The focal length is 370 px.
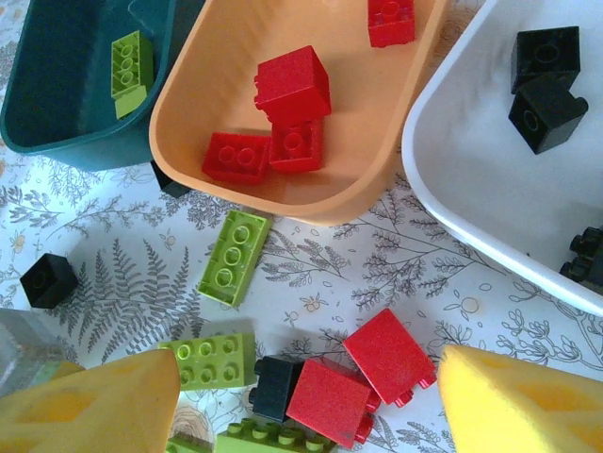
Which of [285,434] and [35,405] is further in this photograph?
[285,434]

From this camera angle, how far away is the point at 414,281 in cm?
22.6

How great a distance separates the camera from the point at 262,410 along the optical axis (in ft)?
0.66

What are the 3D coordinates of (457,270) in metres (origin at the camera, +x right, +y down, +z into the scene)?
(0.092, 0.026, 0.220)

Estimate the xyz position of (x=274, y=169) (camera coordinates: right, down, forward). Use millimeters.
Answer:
(-20, -39, 255)

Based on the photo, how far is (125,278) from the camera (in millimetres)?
296

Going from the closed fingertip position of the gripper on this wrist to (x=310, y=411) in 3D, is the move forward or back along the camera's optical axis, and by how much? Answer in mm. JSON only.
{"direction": "forward", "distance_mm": 101}

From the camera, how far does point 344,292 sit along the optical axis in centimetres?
23.8

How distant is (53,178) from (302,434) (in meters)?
0.33

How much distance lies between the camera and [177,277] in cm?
28.1

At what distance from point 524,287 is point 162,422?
200 millimetres

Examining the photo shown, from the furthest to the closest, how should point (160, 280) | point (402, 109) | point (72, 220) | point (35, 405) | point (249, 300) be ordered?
point (72, 220) > point (160, 280) > point (249, 300) > point (402, 109) > point (35, 405)

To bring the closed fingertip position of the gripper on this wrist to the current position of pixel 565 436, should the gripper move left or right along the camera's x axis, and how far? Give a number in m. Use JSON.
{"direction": "right", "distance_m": 0.038}

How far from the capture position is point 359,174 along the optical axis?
0.25 metres

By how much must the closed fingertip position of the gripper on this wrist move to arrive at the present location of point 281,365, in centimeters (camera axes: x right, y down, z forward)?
(-1.4, 4.3, 11.3)

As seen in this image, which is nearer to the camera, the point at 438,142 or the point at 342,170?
the point at 438,142

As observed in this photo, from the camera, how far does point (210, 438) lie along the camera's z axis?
0.24m

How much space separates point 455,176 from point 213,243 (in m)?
0.18

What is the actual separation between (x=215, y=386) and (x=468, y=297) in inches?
6.38

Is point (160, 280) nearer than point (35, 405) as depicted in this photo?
No

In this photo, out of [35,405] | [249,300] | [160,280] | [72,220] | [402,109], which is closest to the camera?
[35,405]

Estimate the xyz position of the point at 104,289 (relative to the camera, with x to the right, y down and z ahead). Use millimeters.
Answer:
(-165, 52, 300)

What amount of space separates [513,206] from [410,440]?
0.483 ft

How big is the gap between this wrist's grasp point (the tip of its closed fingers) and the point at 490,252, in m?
0.11

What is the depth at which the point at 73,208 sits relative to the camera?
33.8cm

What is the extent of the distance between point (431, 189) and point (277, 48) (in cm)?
18.3

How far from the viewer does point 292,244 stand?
25.9 centimetres
